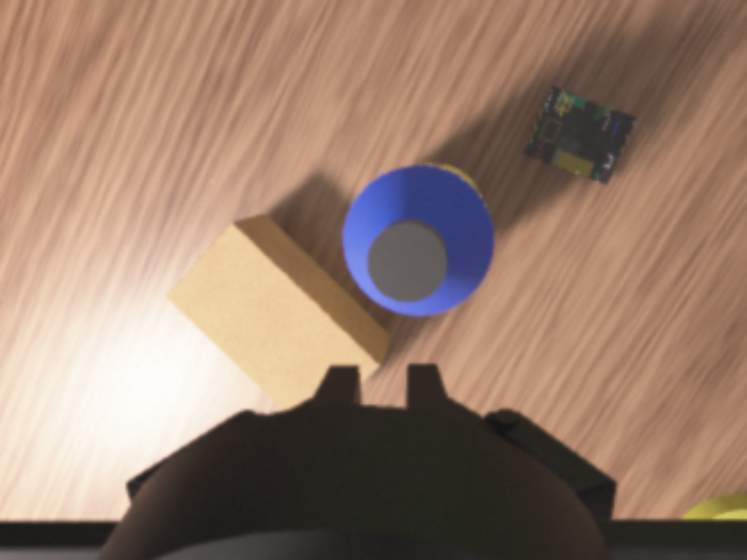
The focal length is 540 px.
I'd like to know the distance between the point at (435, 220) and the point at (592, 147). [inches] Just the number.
6.4
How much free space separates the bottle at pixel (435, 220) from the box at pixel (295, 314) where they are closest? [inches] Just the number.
1.8
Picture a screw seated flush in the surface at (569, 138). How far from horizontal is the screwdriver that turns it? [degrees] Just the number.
90
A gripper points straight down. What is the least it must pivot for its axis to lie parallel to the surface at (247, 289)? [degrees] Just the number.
90
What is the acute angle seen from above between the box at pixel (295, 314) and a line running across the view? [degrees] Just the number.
44
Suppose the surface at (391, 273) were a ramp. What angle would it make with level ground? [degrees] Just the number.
0
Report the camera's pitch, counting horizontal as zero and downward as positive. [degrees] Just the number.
74
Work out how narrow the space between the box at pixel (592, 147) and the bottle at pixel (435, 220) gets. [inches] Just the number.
1.4
